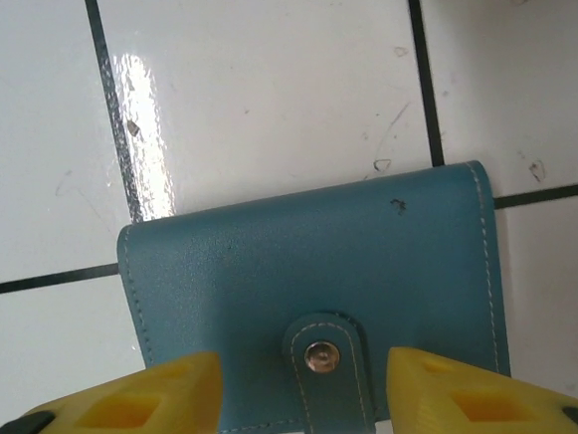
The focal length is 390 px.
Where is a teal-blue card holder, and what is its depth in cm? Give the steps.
Location: (314, 270)
Endpoints: (141, 349), (500, 283)
Apparent size = √((500 - 141)² + (349 - 283)²) = 365 px
Real size ≈ 10.7 cm
Depth = focal length · real size / apparent size = 390 · 10.7 / 365 = 11.4 cm
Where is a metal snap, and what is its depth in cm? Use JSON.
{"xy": [322, 355], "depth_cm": 11.1}
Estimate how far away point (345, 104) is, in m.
0.12
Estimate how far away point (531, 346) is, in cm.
12.8
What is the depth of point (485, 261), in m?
0.11
